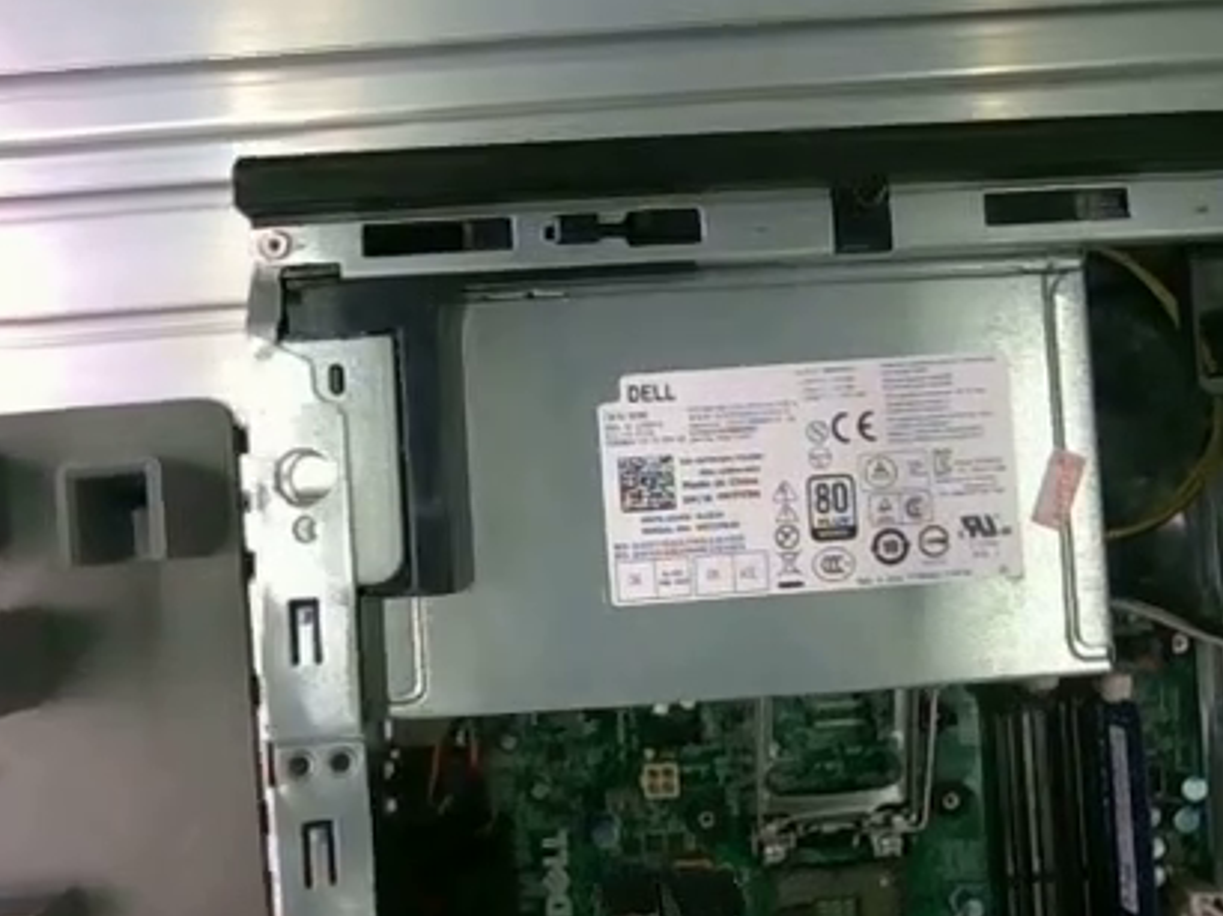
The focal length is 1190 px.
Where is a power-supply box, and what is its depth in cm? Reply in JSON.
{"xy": [741, 487], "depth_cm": 22.1}
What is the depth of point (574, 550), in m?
0.219
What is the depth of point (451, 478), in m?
0.215
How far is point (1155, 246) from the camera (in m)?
0.219
